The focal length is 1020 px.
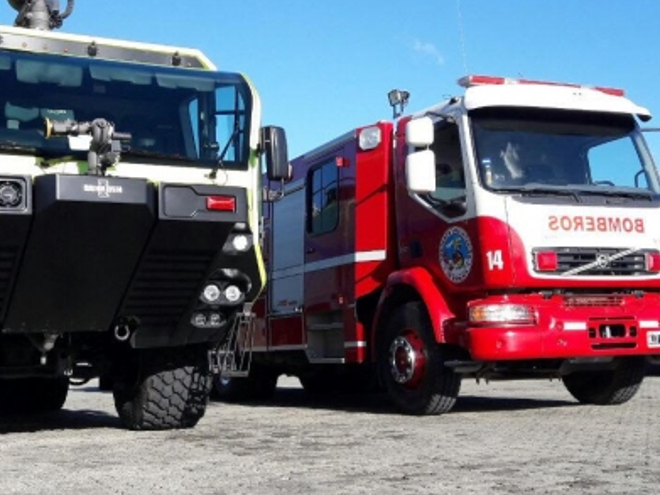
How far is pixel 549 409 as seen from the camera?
33.9 feet

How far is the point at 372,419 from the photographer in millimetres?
9573

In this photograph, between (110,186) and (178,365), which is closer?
(110,186)

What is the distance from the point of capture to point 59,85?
774 centimetres

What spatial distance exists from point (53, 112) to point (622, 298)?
5.25m

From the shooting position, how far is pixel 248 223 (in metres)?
7.85

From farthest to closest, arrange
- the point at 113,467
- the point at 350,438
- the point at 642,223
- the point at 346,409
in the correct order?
the point at 346,409, the point at 642,223, the point at 350,438, the point at 113,467

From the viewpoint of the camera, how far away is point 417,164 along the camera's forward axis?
368 inches

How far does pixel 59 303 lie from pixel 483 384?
9142mm

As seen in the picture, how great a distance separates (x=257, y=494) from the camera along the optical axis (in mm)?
5178

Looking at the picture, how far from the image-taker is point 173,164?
25.4 ft

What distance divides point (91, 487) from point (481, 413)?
532cm

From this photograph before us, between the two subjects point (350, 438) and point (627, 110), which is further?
point (627, 110)

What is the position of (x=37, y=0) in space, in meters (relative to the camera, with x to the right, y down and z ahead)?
(-3.33, -2.81, 11.57)

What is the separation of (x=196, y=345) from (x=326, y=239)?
2.73 metres

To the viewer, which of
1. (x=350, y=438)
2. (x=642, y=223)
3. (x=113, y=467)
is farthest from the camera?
(x=642, y=223)

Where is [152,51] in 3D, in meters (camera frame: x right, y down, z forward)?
(-1.50, -1.66, 8.62)

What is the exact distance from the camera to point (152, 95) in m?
8.08

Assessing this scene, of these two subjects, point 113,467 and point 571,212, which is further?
point 571,212

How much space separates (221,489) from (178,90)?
3.78m

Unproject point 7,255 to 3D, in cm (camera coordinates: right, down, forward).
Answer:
(-224, 6, 705)

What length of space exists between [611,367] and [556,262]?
1.60m

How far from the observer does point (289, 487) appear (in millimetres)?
5368
